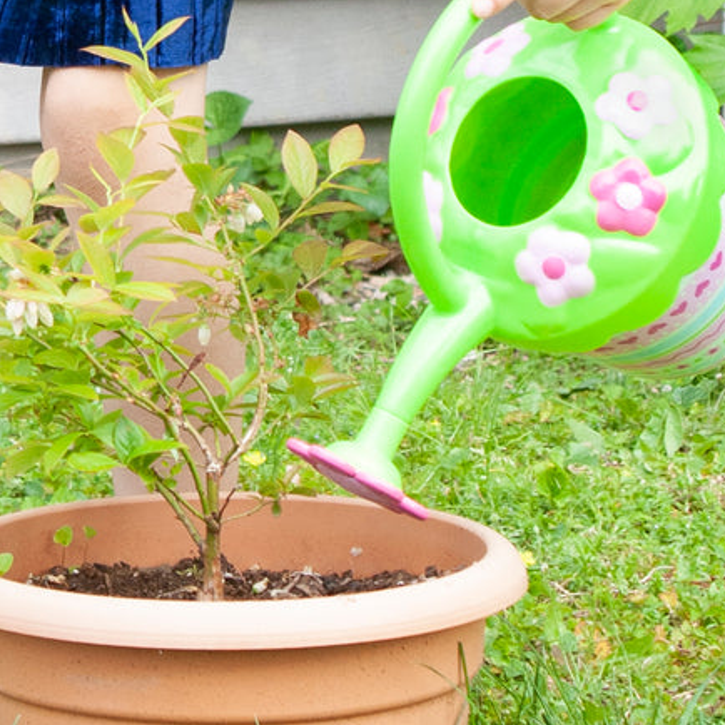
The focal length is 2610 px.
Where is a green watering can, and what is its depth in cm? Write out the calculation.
Location: (563, 218)
Opposite edges: (288, 443), (714, 102)
Size in pixels = sqrt((714 - 288)^2 + (443 - 102)^2) = 546 px
Real size: about 29.3 cm
Distance from the camera = focal length * real size / size in pixels = 2610 * 29.3 / 546 = 140.1 cm
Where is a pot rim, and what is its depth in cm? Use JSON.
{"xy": [226, 620], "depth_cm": 131.5}
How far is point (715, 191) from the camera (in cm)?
140.3
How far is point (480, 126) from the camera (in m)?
1.478
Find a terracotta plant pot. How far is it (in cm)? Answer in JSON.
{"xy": [226, 687], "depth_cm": 133.7}
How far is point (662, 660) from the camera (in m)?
1.684
